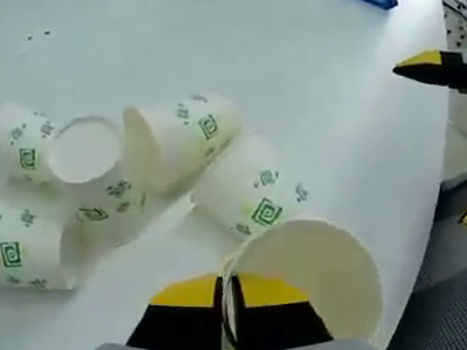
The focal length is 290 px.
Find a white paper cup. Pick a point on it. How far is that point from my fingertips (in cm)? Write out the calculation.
Where the fingertips would meet: pixel (219, 252), depth ~ 12.4 cm
White paper cup: pixel (247, 191), depth ~ 19.2 cm
Forward = object depth - fingertip depth = 19.2 - 12.4 = 6.8 cm
Right of the fingertips ~ 1.8 cm
Down from the fingertips ~ -1.6 cm
Total distance = sqrt(forward**2 + right**2 + down**2) = sqrt(6.8**2 + 1.8**2 + (-1.6)**2) = 7.2 cm
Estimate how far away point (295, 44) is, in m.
0.423
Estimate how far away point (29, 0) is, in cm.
49.4
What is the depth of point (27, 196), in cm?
22.2
